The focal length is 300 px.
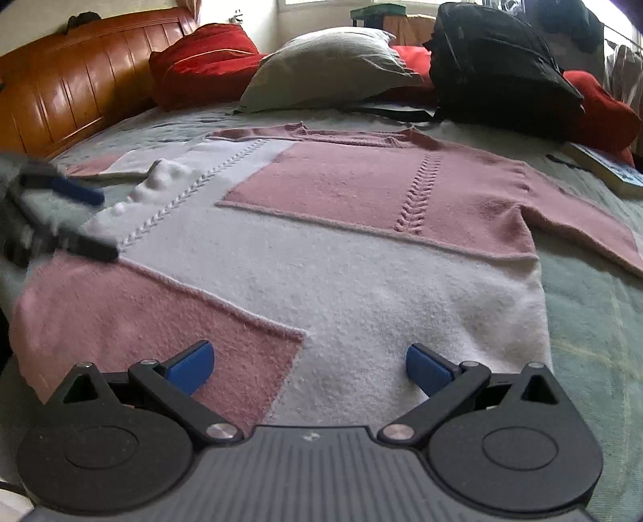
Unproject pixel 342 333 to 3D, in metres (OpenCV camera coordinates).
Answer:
(0.017, 0.031, 0.159)

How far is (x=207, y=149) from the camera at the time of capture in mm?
405

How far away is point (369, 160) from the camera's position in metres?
0.323

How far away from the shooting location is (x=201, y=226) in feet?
0.806

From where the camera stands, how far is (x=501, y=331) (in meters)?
0.147

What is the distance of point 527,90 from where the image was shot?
37.0cm

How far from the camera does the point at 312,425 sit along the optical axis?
0.415 feet

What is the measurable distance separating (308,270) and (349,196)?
101mm

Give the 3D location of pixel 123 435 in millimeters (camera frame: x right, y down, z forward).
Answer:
(-40, 34, 48)

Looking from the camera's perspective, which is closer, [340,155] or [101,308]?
[101,308]

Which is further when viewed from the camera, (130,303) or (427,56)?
(427,56)

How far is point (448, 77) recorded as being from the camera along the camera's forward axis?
448 millimetres

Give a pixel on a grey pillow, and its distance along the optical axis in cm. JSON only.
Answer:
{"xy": [326, 68], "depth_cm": 57.2}

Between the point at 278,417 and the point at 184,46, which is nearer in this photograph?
the point at 278,417

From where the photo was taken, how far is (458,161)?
0.319 meters

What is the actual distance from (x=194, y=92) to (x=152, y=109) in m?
0.456

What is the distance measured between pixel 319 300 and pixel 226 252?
0.085m

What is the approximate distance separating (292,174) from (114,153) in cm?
52.5
